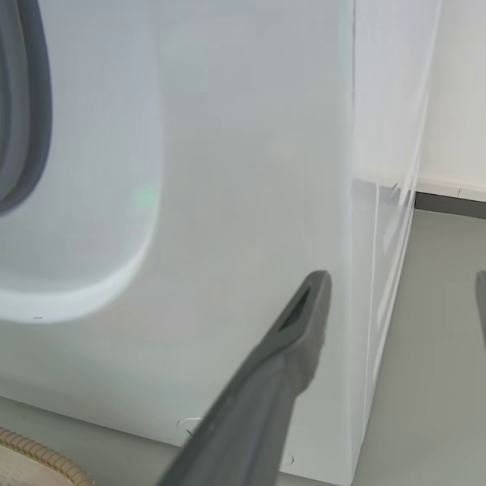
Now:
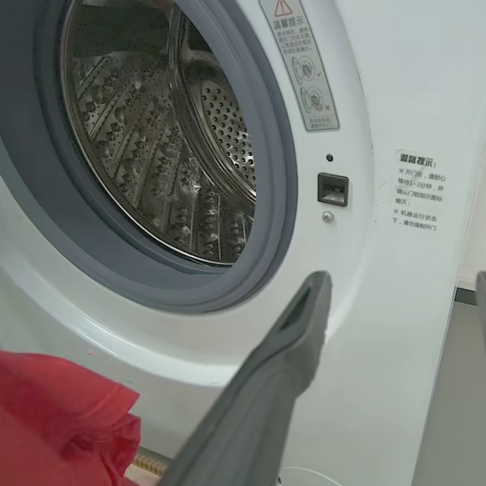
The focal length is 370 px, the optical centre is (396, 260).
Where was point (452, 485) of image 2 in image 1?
[414, 416]
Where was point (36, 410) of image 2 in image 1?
out of view
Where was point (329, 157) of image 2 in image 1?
out of view
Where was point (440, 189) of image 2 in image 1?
out of view
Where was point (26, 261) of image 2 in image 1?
out of view
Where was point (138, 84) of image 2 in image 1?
out of view
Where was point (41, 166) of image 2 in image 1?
out of view
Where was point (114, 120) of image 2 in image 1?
out of view
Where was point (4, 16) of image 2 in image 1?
out of view
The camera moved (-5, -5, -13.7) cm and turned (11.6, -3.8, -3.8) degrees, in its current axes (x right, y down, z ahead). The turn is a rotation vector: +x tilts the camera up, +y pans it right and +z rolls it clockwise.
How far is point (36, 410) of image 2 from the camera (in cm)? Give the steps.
In image 1: out of view, so can't triangulate
Estimated depth ≈ 20.9 cm
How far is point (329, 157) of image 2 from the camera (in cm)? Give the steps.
In image 1: out of view, so can't triangulate
Estimated depth ≈ 25.9 cm
